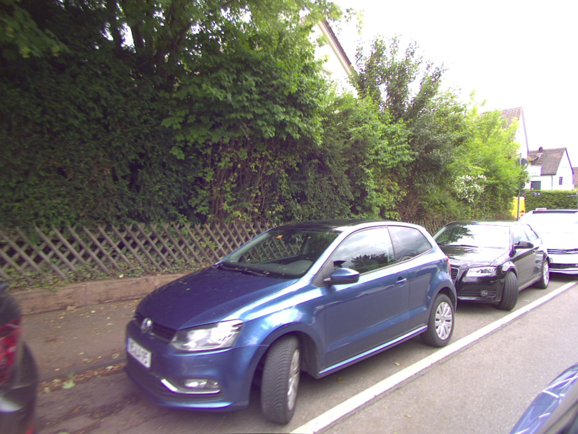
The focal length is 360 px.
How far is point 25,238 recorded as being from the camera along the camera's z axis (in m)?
4.43

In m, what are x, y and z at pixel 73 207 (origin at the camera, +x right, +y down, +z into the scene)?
(-2.99, -0.12, 4.79)

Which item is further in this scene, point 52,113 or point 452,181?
point 452,181

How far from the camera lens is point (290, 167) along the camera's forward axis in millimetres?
8920

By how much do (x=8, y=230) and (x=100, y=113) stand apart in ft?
6.34

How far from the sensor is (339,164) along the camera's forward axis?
337 inches

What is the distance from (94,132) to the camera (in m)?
4.98

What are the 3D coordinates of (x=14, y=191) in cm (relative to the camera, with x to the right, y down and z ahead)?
(-355, -31, 441)

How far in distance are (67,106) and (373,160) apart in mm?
7125

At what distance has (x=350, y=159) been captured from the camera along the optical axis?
30.6 feet

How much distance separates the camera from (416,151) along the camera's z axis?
33.1 feet

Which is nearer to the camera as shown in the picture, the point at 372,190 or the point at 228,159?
the point at 228,159

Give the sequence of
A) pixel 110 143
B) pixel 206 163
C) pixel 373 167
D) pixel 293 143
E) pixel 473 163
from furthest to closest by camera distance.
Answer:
pixel 473 163
pixel 373 167
pixel 293 143
pixel 206 163
pixel 110 143

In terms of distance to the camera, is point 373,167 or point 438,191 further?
point 438,191

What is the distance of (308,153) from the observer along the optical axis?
7803 millimetres

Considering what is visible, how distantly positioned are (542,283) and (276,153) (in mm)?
6065

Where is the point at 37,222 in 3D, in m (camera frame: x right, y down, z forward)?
(-3.36, 0.07, 4.57)

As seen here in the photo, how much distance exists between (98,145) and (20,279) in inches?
78.2

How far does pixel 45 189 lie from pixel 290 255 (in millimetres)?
3334

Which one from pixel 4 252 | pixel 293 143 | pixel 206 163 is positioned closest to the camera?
pixel 4 252

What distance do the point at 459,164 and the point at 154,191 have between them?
1041 centimetres

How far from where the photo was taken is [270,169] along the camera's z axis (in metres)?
6.92

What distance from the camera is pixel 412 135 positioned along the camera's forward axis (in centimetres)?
1031
